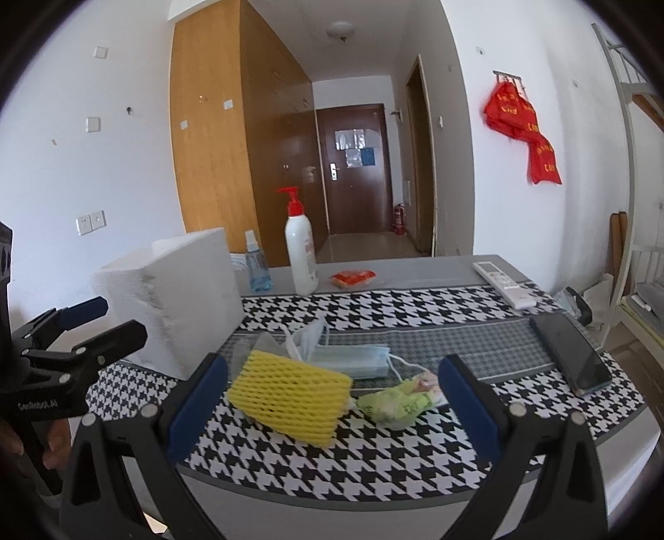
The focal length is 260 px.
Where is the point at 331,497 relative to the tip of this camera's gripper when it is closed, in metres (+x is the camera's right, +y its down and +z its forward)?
(-0.002, 0.131, 0.017)

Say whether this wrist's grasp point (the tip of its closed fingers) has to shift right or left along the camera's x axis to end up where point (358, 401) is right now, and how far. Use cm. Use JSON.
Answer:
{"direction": "right", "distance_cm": 2.3}

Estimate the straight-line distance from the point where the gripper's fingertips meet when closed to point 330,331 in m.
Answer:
0.238

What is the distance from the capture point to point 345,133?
3.365 m

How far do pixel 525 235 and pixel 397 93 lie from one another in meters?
2.747

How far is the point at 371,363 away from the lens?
0.258 metres

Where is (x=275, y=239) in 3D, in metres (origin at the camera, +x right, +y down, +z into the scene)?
(-0.413, -0.310, 1.796)

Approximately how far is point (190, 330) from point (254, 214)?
1323 millimetres

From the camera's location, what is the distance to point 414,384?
0.218 meters

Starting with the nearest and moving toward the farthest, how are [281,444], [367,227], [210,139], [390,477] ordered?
[390,477], [281,444], [210,139], [367,227]

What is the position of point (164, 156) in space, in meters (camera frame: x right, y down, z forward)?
(-1.117, -0.843, 1.270)

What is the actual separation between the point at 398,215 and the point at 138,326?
3815 mm

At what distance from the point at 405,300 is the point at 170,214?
162.6cm

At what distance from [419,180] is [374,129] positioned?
1.432m

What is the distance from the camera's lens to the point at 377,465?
0.555 ft

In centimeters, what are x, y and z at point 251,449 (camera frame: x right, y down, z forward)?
(-7.6, 15.6, 19.3)

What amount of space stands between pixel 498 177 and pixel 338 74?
3.165m

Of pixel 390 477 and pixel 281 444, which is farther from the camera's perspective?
pixel 281 444

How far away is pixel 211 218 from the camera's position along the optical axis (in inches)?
59.98

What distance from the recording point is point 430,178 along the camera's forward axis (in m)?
2.480

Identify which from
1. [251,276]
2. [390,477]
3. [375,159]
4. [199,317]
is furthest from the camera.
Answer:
[375,159]

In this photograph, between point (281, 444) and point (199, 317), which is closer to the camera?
point (281, 444)

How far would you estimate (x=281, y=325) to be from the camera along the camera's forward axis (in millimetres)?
392

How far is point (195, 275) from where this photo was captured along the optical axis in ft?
0.979

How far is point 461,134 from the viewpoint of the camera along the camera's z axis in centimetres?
116.1

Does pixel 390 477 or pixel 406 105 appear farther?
pixel 406 105

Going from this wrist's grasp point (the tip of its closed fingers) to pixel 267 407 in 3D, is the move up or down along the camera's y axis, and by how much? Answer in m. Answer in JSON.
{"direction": "down", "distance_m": 0.078}
